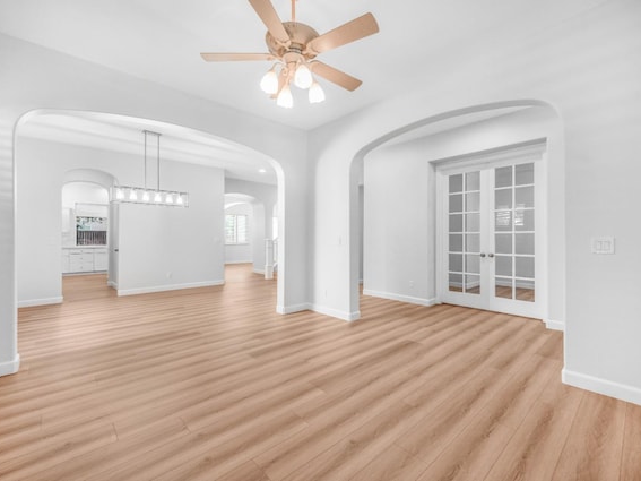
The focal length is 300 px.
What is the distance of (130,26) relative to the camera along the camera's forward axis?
2.60 m

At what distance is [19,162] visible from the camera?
5.39m

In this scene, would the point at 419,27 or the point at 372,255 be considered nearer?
the point at 419,27

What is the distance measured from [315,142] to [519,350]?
401cm

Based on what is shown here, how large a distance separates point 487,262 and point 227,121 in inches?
181

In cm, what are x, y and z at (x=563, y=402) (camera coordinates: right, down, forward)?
(182, 121, 217)

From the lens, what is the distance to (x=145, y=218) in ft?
22.1

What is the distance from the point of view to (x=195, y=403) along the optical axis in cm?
221

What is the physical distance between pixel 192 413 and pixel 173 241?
5846mm

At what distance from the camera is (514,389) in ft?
7.72

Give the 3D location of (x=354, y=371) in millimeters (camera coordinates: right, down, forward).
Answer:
(314, 1200, 2697)

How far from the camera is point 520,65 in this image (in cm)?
265

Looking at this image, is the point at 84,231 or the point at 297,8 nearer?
the point at 297,8

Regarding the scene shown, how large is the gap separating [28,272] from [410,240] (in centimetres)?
698

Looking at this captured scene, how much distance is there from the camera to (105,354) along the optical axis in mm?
3161

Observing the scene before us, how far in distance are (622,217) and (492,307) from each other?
294 centimetres

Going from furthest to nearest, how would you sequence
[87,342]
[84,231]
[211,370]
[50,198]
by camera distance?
[84,231] → [50,198] → [87,342] → [211,370]

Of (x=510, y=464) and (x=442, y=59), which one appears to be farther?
(x=442, y=59)

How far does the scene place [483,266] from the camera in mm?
4904

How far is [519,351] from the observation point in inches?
123

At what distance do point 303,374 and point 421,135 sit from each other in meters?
4.45

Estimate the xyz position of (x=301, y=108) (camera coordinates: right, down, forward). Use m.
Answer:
(-0.26, -1.86, 4.16)

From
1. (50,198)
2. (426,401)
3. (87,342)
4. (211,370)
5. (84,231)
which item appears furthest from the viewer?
(84,231)
